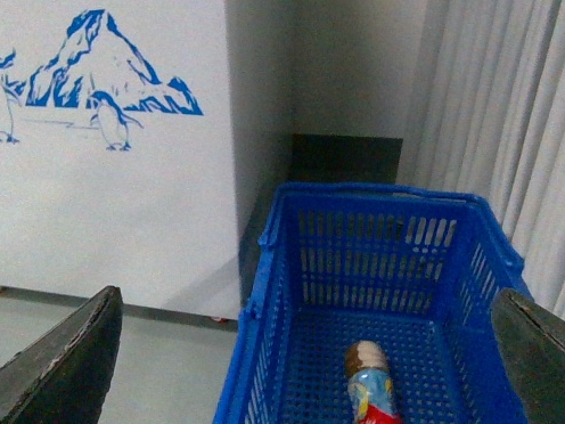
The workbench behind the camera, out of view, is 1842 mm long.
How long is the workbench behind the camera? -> The workbench behind the camera is 1842 mm long.
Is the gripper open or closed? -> Open
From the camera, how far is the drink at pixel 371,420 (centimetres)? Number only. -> 58.4
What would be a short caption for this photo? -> Bottle lying in a blue crate
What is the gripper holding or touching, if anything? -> Nothing
